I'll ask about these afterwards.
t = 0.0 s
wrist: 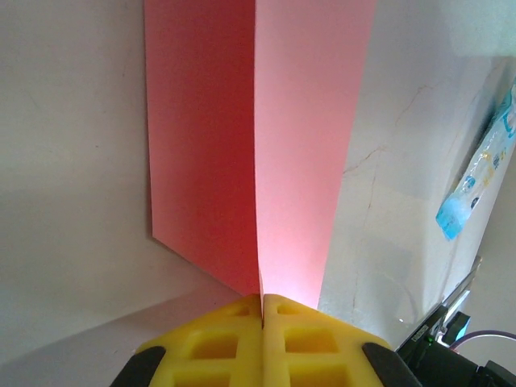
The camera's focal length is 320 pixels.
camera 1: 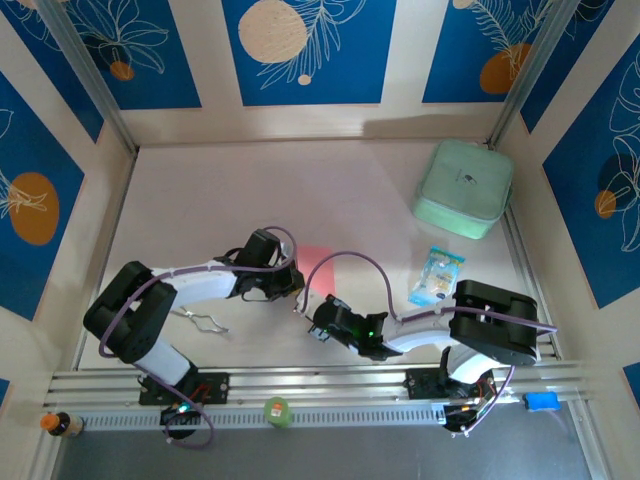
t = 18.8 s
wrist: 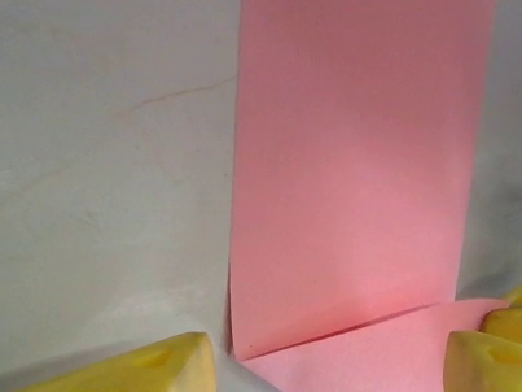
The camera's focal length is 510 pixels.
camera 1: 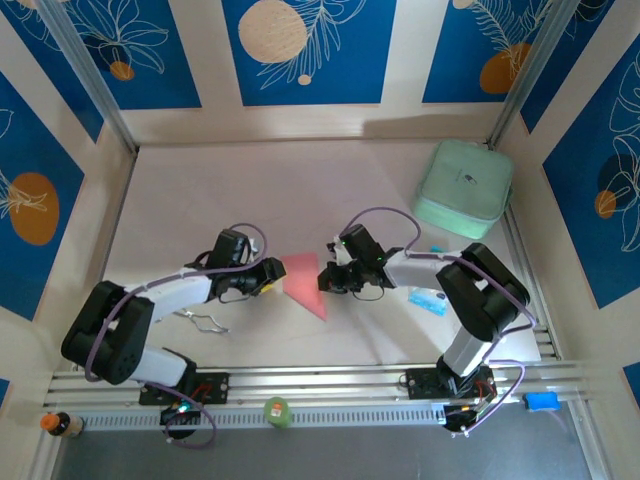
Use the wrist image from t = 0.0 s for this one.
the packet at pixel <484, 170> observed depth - 12.4 inches
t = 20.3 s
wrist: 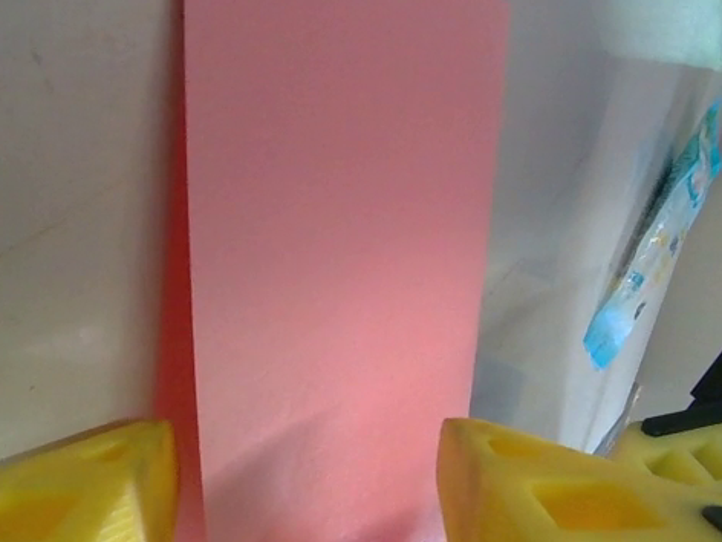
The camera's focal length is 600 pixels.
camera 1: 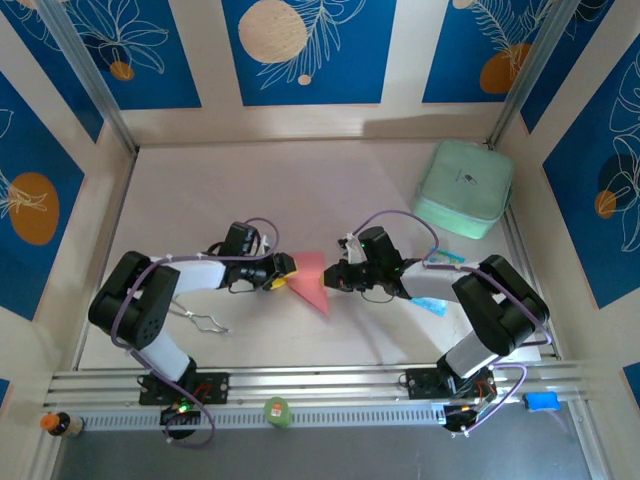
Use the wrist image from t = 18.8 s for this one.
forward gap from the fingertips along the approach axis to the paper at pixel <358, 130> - 2.4 inches
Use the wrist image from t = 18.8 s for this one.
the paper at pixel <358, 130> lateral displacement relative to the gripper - 0.3 inches to the right
